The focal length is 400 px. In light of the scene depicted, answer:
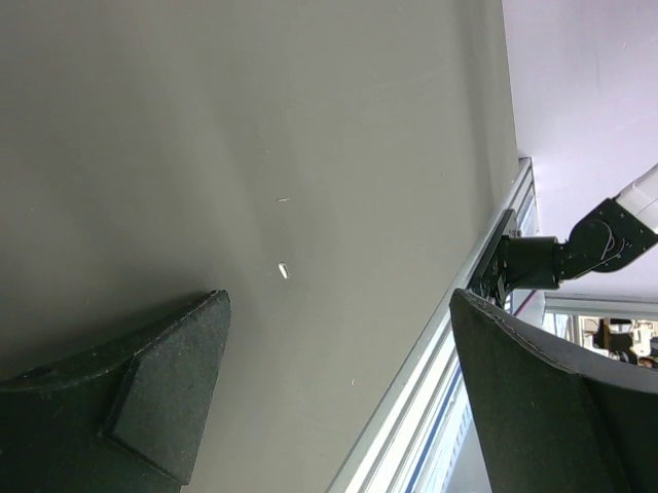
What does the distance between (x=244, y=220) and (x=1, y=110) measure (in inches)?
3.28

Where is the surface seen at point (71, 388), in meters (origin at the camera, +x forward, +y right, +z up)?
(0.065, -0.043, -0.023)

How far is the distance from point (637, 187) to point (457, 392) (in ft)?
0.886

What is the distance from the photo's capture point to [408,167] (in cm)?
29.6

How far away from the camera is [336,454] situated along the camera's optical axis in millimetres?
217

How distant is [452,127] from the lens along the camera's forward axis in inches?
14.84

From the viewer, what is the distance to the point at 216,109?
0.502 ft

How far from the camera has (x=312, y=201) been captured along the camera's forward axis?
201 mm

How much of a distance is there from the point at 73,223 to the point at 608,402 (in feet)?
0.426

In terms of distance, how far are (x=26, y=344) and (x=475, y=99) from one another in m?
0.451

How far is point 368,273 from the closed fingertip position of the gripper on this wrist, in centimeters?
10.0

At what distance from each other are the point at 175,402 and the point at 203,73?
0.114 m

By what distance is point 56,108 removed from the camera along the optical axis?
10.9 centimetres

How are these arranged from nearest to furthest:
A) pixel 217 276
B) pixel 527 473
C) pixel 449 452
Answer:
pixel 527 473
pixel 217 276
pixel 449 452

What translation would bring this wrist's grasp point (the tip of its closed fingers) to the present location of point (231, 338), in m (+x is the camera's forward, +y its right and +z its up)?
(0.009, -0.041, -0.017)

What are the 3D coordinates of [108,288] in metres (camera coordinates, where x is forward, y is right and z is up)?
(0.120, -0.068, -0.012)

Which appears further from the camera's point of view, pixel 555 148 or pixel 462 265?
pixel 555 148

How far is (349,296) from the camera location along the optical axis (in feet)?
0.751

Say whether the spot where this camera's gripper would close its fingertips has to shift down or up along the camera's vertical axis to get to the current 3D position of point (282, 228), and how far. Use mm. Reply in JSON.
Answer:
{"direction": "up", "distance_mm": 28}

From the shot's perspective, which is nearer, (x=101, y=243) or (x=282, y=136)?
(x=101, y=243)

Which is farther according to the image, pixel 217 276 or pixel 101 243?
pixel 217 276

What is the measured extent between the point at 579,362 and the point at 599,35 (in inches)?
27.28

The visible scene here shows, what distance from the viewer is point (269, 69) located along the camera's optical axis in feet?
0.582

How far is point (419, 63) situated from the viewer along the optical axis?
1.033 feet

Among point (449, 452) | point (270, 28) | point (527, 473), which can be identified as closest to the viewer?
point (527, 473)

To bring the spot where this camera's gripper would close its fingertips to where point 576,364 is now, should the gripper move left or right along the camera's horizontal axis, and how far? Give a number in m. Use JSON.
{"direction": "right", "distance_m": 0.046}

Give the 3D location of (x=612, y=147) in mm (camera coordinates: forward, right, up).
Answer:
(641, 449, 161)
